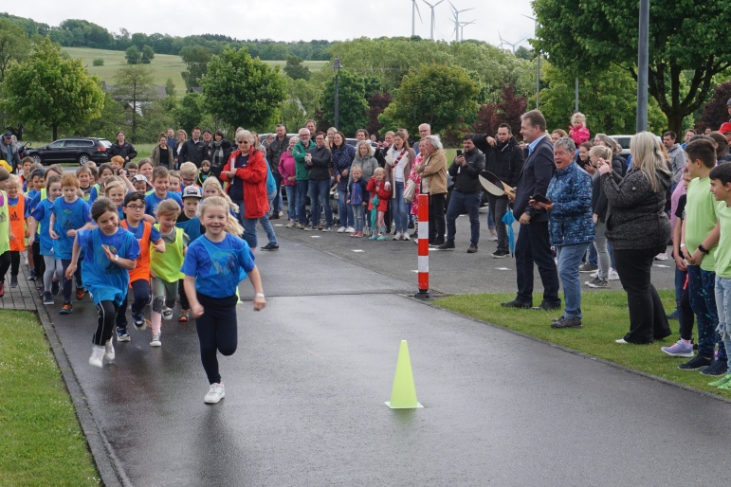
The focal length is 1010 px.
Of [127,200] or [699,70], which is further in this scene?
[699,70]

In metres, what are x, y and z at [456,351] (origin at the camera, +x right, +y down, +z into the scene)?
(0.87, 1.03, 9.57)

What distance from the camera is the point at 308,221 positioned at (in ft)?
72.5

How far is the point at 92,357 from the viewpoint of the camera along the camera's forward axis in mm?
9022

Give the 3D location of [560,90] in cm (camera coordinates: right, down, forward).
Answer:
(1376, -1078, 7009)

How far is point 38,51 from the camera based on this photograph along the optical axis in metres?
70.8

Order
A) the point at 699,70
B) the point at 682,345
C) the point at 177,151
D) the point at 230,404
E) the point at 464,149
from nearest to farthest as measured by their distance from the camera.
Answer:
the point at 230,404, the point at 682,345, the point at 464,149, the point at 177,151, the point at 699,70

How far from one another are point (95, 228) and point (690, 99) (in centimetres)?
3378

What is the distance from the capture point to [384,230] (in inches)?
793

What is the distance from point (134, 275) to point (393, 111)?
67.2m

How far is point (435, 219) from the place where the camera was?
18.5 metres

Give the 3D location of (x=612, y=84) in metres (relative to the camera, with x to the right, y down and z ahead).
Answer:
(15.97, -10.29, 64.32)

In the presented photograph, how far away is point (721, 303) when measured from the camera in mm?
7913

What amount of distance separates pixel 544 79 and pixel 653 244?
2273 inches

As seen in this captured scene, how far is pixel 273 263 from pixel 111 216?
21.8 ft

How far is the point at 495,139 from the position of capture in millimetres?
17136

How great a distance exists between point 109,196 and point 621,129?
62.7 meters

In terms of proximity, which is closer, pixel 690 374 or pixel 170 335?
pixel 690 374

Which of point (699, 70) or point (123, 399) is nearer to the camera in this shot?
point (123, 399)

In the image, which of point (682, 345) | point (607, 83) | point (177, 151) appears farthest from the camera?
point (607, 83)

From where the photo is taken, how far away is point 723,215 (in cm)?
793

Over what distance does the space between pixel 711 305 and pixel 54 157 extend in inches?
2280

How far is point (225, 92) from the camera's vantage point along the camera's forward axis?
57992mm
